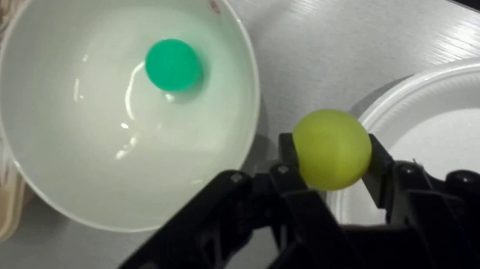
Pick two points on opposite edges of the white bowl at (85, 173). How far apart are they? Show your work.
Physical span ≈ 17.8 cm
Edges: (17, 165), (232, 8)
Apparent span = √((232 − 17)² + (165 − 8)²) = 266 px
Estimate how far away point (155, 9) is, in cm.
25.1
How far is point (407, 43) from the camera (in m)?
0.256
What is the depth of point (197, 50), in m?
0.259
